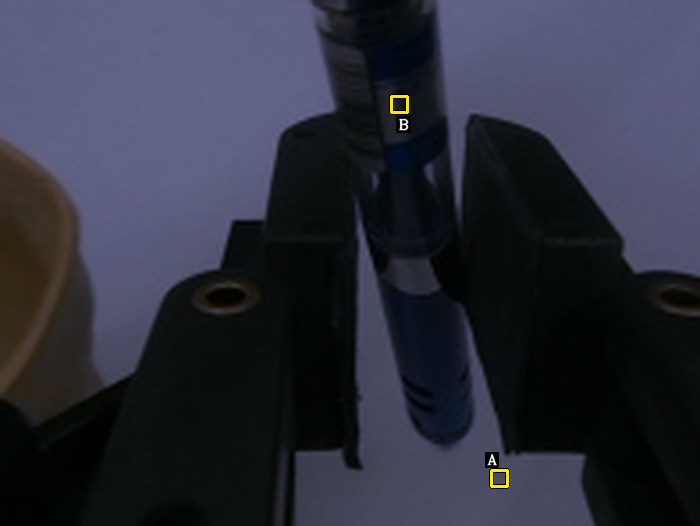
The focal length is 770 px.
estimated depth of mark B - 7.2 cm
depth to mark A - 18.3 cm
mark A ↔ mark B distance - 13.2 cm
